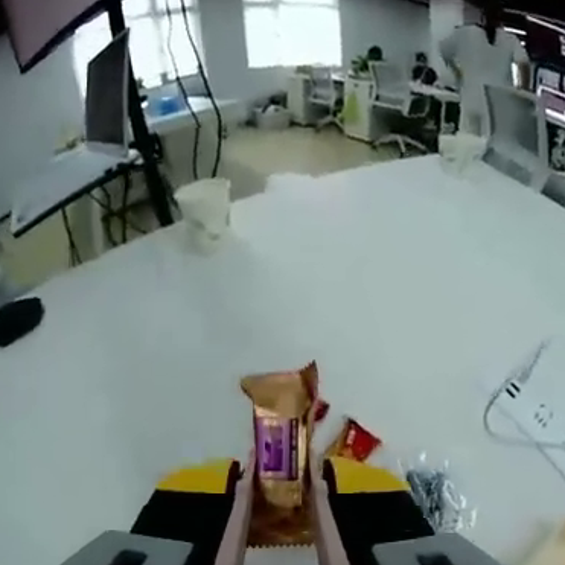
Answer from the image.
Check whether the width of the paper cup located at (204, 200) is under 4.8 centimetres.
No.

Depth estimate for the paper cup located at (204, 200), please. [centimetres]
37.5 centimetres.

